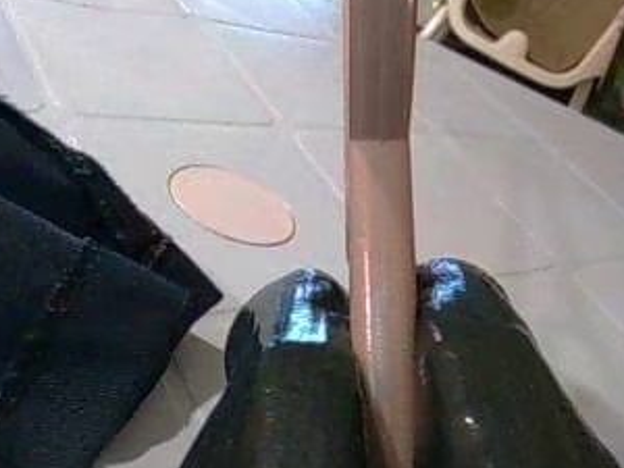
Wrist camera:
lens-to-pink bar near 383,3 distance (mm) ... 90
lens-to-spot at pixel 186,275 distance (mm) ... 224
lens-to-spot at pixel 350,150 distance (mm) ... 97
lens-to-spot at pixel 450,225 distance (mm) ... 386
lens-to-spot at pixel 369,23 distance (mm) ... 90
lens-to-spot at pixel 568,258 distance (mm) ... 415
